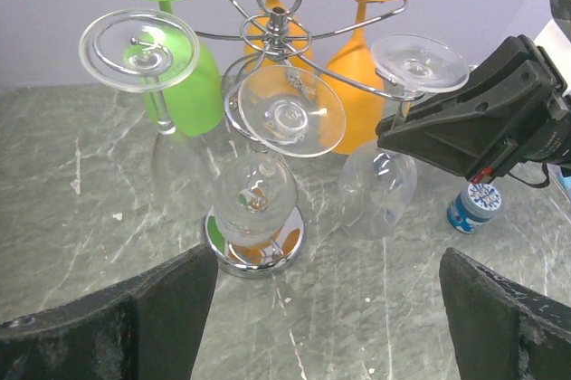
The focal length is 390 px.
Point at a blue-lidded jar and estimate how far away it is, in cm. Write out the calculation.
Location: (473, 208)
Edge pixels: (452, 226), (494, 188)
Span in pixels = sqrt((494 - 452)^2 + (226 - 188)^2) = 57 px
Actual span: about 8.9 cm
Distance from the camera = focal length * actual span / span in pixels = 390 * 8.9 / 57 = 60.9 cm
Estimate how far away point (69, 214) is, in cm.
51.6
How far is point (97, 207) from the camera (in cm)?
53.0
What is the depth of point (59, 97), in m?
0.615
